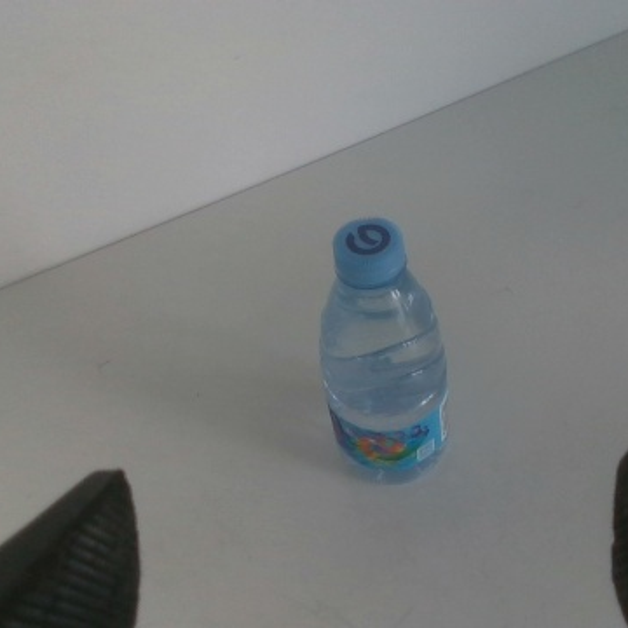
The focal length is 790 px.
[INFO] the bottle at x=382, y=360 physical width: 5.9 cm.
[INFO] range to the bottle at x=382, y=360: 36.9 cm.
